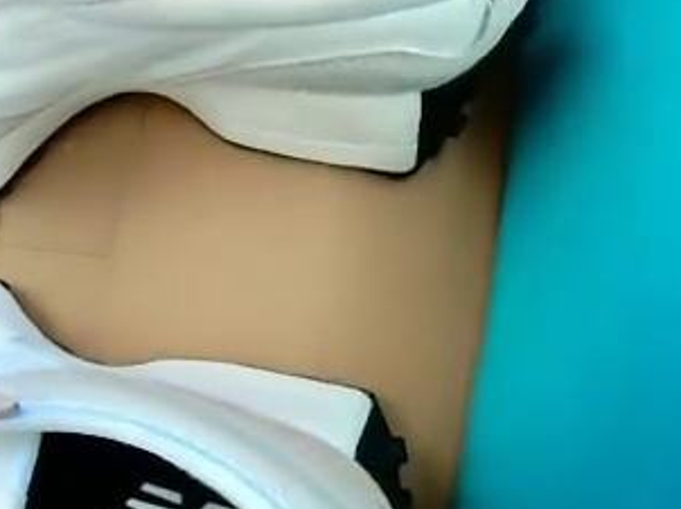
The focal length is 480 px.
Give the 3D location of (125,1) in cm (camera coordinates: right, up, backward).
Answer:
(-4.9, 6.0, -8.9)

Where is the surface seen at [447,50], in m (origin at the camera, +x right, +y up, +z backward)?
(0.027, 0.057, -0.120)

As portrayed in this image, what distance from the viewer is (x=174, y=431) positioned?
80 mm

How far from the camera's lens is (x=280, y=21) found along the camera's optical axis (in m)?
0.102

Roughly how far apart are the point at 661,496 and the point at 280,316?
133 mm

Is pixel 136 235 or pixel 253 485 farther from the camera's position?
pixel 136 235

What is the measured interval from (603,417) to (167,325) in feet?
0.470

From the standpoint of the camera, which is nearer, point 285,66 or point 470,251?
point 285,66

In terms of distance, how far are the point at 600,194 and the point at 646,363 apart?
1.99 inches

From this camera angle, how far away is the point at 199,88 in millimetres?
143

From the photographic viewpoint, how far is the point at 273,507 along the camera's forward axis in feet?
0.235

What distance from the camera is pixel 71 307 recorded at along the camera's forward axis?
163 millimetres

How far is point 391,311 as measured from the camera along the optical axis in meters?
0.172

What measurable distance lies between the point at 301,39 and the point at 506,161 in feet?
0.359

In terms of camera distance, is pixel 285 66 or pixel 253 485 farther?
pixel 285 66

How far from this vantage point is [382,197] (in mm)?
179

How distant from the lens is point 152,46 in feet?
0.350

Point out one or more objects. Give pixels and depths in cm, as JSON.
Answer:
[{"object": "shoebox", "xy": [650, 255], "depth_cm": 8.9}]
